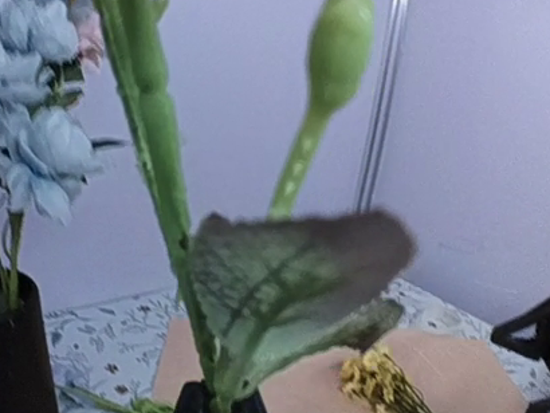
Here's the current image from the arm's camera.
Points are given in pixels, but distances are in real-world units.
As the crow flies, point (167, 298) to point (455, 23) is 29 inches.
From where the picture was taken, point (432, 368) is about 25 inches away.
Relative to the camera, point (455, 23) sits at a depth of 32 inches.
